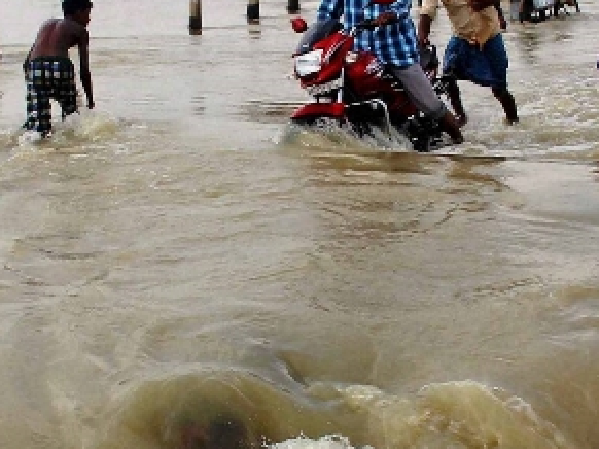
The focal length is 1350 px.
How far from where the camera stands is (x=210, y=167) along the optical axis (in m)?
9.39

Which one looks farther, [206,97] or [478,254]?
[206,97]

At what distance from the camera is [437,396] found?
15.7ft

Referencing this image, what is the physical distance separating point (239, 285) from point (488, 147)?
4579 millimetres

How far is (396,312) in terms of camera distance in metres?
5.77

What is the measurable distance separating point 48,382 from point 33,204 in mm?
3473

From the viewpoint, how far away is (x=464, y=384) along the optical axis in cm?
483

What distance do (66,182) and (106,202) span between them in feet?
2.89

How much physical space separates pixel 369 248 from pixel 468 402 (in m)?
2.23

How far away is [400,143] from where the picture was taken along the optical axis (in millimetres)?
9915

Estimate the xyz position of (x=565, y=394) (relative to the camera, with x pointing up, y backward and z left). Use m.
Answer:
(-0.62, -4.87, -0.97)

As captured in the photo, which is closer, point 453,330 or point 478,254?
point 453,330

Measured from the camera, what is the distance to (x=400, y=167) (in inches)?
361

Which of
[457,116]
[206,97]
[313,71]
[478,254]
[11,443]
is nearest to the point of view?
[11,443]

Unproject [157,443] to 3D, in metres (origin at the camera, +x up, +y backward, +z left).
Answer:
(-0.74, -4.54, 0.47)

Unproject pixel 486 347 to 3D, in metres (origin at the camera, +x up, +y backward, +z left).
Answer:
(-0.48, -5.27, -0.74)

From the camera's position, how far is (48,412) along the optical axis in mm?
4843

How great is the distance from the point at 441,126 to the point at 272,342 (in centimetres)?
494

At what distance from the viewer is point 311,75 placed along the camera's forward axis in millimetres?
9346

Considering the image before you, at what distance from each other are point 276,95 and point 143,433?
966 cm

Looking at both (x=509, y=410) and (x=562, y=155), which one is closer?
(x=509, y=410)

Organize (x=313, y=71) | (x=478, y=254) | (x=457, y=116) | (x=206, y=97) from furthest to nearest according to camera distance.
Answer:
1. (x=206, y=97)
2. (x=457, y=116)
3. (x=313, y=71)
4. (x=478, y=254)

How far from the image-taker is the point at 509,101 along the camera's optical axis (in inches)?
441
